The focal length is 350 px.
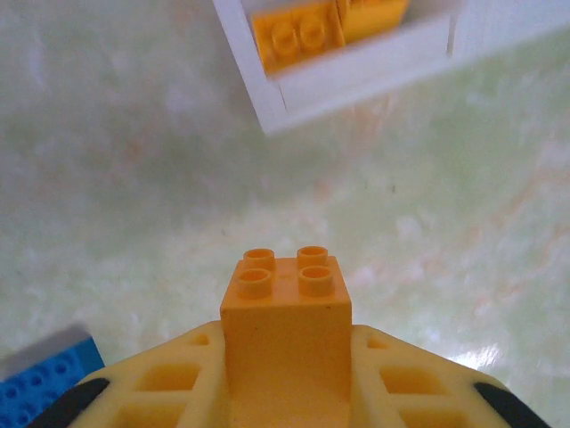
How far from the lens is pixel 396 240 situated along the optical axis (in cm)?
21.2

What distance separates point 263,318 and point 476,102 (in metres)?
0.201

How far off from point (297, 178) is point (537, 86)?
0.156 meters

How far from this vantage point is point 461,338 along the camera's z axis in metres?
0.209

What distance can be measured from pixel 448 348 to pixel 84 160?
0.837ft

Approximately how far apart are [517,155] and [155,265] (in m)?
0.233

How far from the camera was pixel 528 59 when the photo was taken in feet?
0.692

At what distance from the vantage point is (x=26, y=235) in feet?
0.735

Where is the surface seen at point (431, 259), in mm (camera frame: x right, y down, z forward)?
(89, 28, 211)

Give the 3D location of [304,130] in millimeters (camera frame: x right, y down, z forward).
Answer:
(12, -51, 217)

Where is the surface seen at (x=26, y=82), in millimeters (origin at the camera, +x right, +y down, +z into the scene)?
(-169, -86, 227)

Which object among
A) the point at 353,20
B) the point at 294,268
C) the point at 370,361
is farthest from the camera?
the point at 353,20

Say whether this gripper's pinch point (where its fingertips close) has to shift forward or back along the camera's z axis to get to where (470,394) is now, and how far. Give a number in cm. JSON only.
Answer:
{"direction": "back", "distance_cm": 3.6}

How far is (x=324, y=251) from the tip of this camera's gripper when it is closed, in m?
0.025

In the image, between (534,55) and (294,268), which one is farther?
(534,55)

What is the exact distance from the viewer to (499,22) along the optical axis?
17.1 cm

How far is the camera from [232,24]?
14.5 cm

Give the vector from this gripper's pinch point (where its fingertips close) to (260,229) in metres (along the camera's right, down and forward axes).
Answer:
(-0.016, -0.020, 0.121)

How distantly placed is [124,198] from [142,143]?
0.037 meters

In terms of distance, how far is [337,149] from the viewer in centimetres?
21.5

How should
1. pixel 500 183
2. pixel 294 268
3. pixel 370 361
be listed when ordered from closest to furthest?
pixel 370 361 < pixel 294 268 < pixel 500 183

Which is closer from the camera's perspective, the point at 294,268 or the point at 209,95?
the point at 294,268

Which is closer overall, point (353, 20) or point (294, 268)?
point (294, 268)

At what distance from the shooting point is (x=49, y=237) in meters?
0.223

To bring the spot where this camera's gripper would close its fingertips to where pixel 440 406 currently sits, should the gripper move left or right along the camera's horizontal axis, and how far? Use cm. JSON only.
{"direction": "right", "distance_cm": 2.5}

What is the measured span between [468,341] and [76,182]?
0.864ft

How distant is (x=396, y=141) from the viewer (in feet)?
0.701
